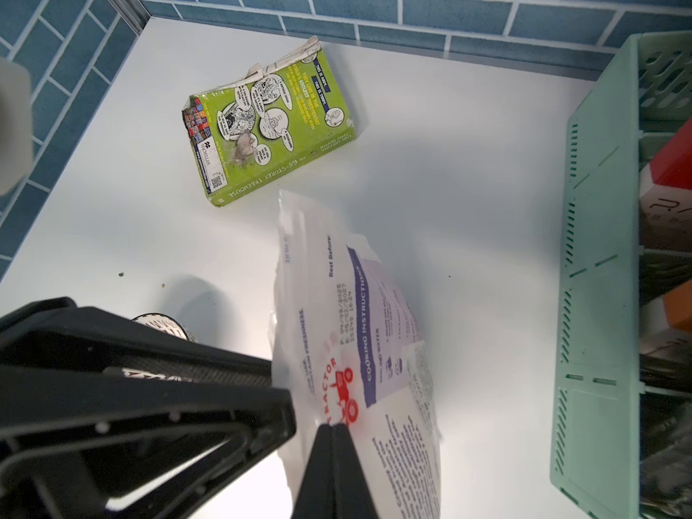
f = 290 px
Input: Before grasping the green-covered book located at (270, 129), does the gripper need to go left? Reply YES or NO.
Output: YES
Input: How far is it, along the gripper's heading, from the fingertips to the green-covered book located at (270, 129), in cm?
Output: 31.4 centimeters
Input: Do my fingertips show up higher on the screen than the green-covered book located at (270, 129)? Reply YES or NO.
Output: NO
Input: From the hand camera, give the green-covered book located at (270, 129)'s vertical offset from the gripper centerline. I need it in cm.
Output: Up: 7.1 centimeters
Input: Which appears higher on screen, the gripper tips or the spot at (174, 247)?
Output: The spot at (174, 247)
